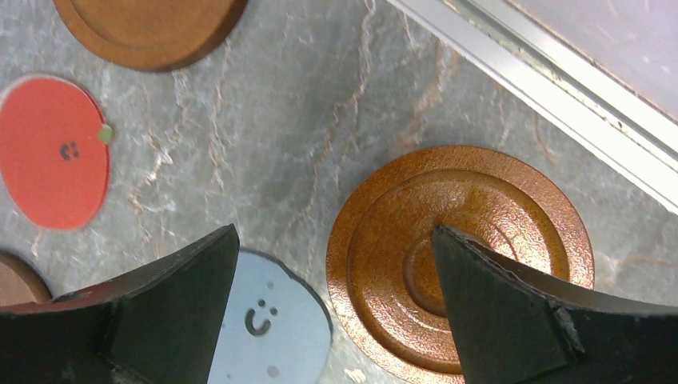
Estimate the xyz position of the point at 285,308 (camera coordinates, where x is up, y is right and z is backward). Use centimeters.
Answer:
(-5.8, -2.6, -17.5)

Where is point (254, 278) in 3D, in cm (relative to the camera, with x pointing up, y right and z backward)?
(-4.3, -4.2, -17.7)

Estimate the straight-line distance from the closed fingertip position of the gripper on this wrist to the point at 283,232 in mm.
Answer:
34

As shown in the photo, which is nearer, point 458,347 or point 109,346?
point 109,346

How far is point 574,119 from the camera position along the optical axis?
5.58 inches

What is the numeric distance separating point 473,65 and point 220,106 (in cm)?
12.0

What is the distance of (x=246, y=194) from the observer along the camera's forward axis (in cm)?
17.4

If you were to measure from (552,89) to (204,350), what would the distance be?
0.543ft

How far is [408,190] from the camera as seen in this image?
0.15 metres

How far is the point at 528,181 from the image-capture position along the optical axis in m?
0.14

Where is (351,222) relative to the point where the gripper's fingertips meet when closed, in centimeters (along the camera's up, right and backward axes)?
(0.3, 0.8, -0.7)

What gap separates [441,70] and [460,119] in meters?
0.02

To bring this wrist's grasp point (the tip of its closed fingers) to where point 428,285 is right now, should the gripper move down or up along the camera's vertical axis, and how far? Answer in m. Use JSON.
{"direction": "down", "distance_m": 0.024}

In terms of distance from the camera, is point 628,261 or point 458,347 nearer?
point 458,347

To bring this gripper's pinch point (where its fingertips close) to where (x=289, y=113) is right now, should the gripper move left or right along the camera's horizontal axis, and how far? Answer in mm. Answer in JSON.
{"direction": "left", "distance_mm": 21}

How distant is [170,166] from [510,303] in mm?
168

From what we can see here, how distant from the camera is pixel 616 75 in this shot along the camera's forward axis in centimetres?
13.7

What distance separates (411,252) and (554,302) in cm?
8.6

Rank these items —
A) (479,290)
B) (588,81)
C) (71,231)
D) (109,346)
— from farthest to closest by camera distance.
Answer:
1. (71,231)
2. (588,81)
3. (479,290)
4. (109,346)

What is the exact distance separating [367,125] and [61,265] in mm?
198

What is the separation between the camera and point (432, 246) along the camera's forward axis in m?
0.15

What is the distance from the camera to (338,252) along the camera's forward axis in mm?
159

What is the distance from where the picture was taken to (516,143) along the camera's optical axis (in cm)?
14.7

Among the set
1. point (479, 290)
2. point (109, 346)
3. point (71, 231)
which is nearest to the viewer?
point (109, 346)

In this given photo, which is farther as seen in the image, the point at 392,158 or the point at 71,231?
the point at 71,231

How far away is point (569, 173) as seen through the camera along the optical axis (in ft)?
0.47

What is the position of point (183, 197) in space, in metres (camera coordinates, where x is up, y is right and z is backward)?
(-0.002, -0.081, -0.182)
